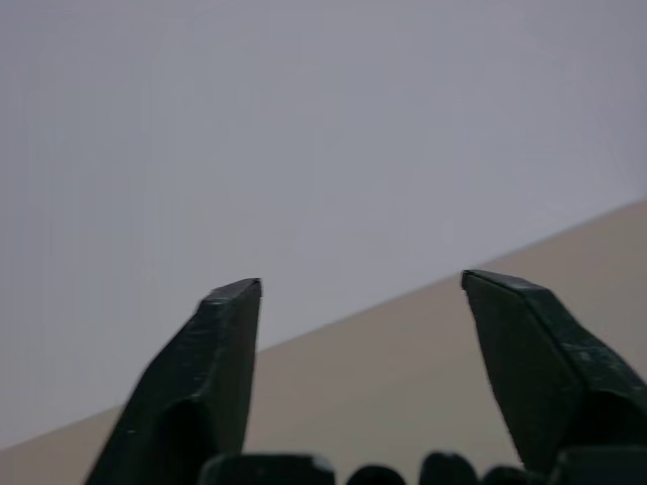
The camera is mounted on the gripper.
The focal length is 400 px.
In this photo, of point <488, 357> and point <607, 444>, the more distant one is point <488, 357>.
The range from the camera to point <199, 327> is seven centimetres.
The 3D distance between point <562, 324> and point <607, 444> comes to two centimetres.
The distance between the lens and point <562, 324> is seven centimetres.
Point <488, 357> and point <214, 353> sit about six centimetres from each other.
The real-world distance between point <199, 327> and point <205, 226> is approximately forty-six centimetres.
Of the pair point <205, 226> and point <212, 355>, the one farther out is point <205, 226>.
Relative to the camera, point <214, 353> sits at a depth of seven centimetres.
